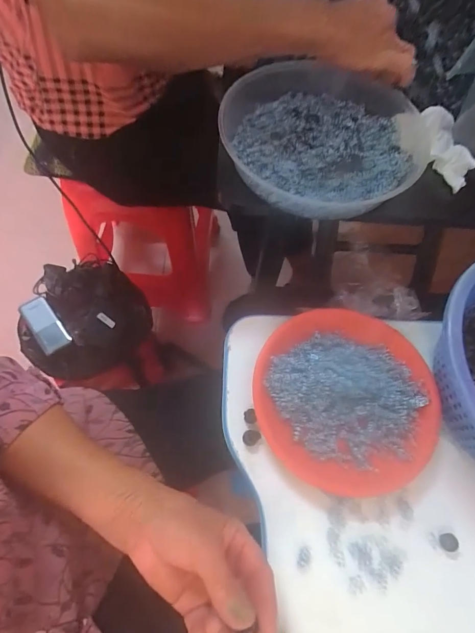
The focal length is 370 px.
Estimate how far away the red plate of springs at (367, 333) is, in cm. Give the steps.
Opposite edges: (252, 403), (440, 403)
Actual size ≈ 20.2 cm
Size in the image = 440 − 252 = 188 px
Distance = focal length × actual size ÷ size in the image = 370 × 20.2 ÷ 188 = 39.8 cm
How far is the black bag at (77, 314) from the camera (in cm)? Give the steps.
Opposite edges: (17, 324), (153, 324)
Actual size ≈ 28.0 cm
Size in the image = 153 − 17 = 136 px
Distance = focal length × actual size ÷ size in the image = 370 × 28.0 ÷ 136 = 76.2 cm
